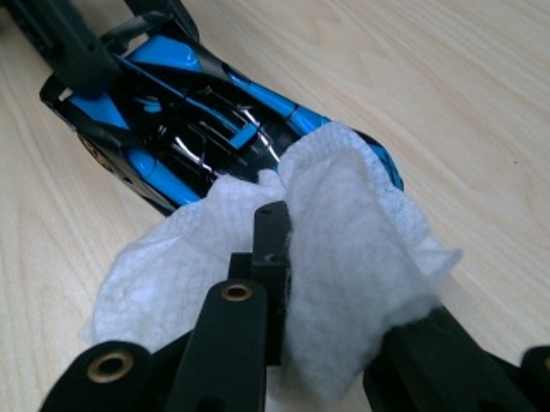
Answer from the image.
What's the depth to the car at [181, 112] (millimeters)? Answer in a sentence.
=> I'd estimate 138 mm.
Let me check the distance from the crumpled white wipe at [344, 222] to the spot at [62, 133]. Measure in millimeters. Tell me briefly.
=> Roughly 155 mm in a straight line.
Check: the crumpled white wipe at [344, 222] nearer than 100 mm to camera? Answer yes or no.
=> Yes.
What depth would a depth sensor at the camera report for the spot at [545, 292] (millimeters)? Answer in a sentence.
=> The camera is 132 mm from the spot at [545, 292].
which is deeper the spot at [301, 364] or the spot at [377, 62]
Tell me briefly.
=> Probably the spot at [377, 62].
